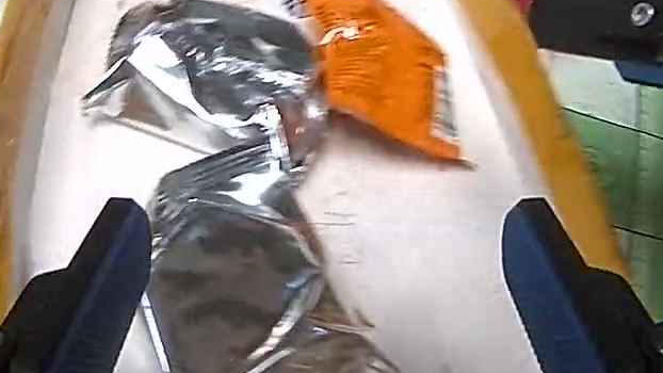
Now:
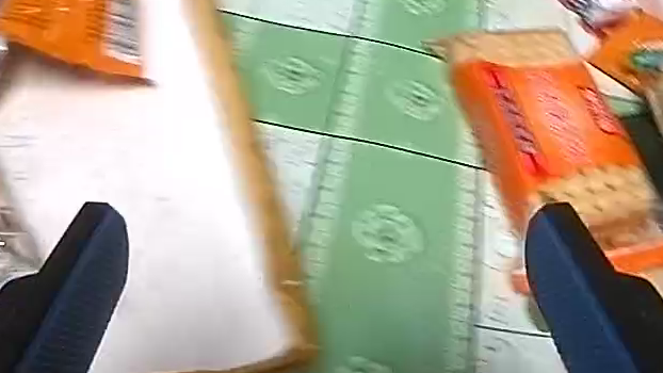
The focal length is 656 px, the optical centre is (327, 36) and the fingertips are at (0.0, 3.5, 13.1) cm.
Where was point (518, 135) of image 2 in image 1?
out of view
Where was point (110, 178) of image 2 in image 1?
[444, 267]
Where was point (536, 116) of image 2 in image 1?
out of view
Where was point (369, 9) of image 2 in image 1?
[646, 102]
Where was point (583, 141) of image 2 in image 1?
out of view
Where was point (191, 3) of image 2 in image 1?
[505, 84]
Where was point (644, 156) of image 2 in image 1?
out of view
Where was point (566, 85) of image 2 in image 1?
out of view
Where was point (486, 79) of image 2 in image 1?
out of view
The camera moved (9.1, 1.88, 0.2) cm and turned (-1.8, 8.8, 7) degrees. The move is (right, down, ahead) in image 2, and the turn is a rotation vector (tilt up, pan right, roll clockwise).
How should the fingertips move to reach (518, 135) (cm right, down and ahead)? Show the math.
Same point in image 1: out of view, so can't triangulate
Estimated depth ≈ 23.5 cm
Right of the camera ≈ 7.1 cm
Down from the camera ≈ 3.7 cm
Offset = (right, down, depth) − fingertips = (7.1, 3.7, 23.5) − (0.0, 3.5, 13.1) = (7.1, 0.2, 10.4) cm
Between the fingers? no
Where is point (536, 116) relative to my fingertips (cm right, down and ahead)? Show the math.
Same point in image 1: out of view, so can't triangulate
Estimated depth ≈ 24.3 cm
Right of the camera ≈ 8.1 cm
Down from the camera ≈ 3.1 cm
Offset = (right, down, depth) − fingertips = (8.1, 3.1, 24.3) − (0.0, 3.5, 13.1) = (8.1, -0.4, 11.2) cm
Between the fingers? no
